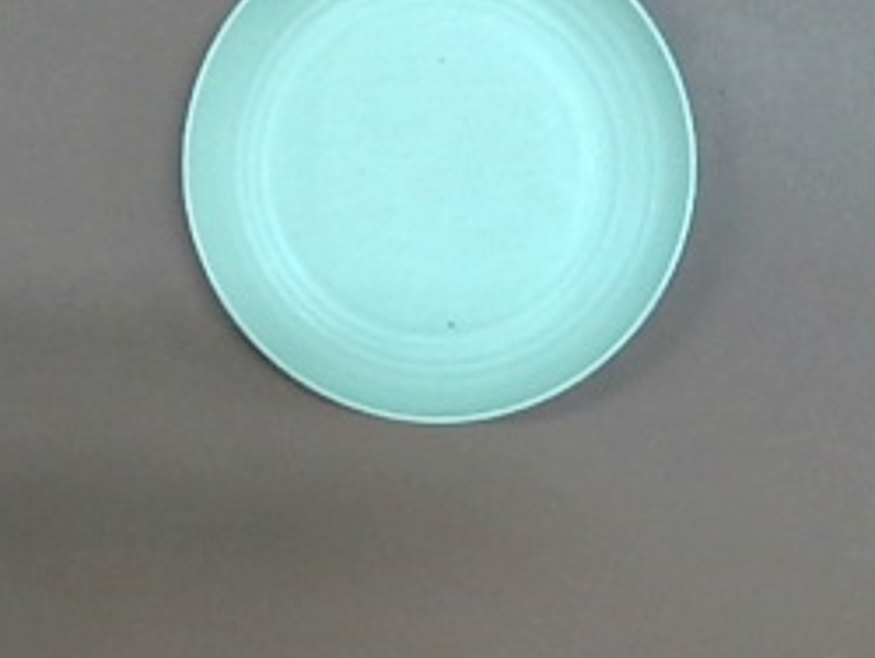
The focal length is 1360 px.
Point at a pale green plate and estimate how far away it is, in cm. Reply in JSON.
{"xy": [439, 134], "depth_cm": 61.4}
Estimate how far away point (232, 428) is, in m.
0.634
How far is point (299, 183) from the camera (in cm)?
61.6
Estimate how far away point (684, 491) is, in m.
0.634
